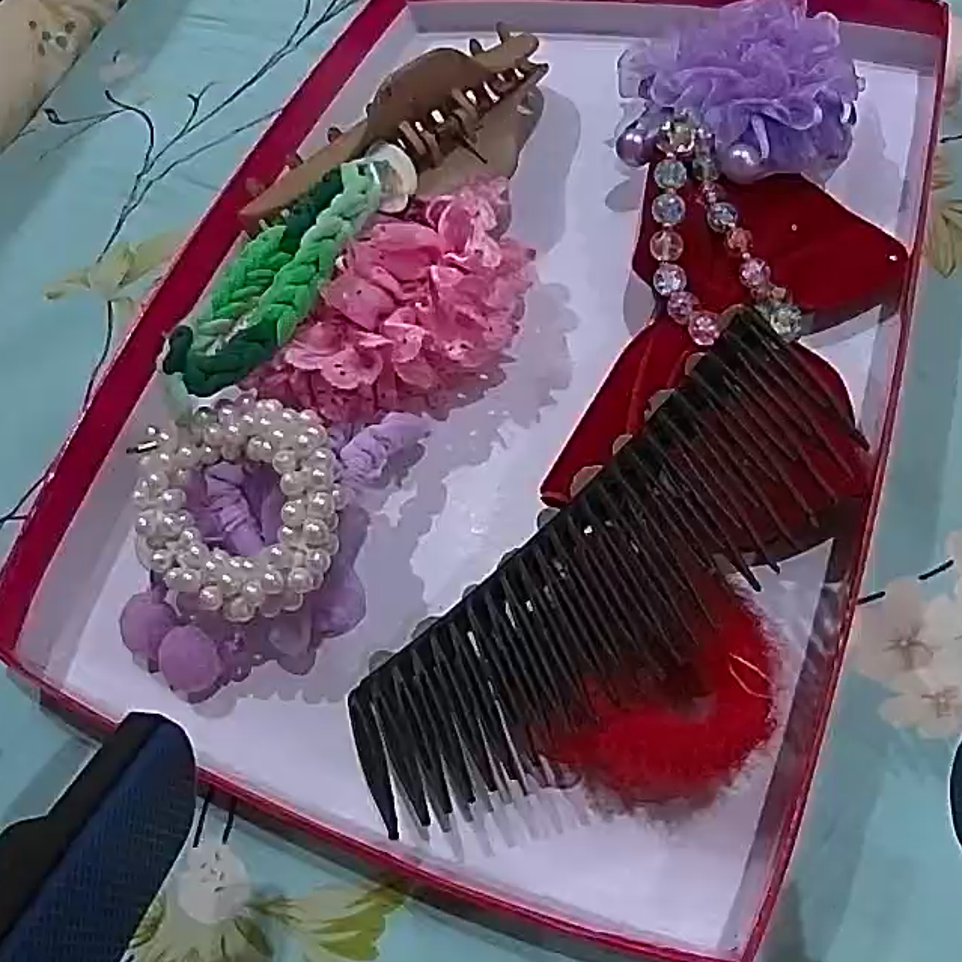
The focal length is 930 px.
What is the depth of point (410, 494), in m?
0.242
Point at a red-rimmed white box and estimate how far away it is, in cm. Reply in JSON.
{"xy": [685, 887], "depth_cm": 17.9}
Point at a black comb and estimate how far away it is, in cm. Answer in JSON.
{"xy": [744, 465], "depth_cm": 18.2}
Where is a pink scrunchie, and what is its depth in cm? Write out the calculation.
Location: (417, 310)
Edges: (342, 259), (495, 368)
Apparent size = sqrt((495 - 342)**2 + (368 - 259)**2) = 188 px
True size ~ 5.0 cm
Distance from the camera = focal length * true size / apparent size = 930 * 5.0 / 188 = 24.7 cm
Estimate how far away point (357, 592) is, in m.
0.226
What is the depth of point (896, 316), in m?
0.237
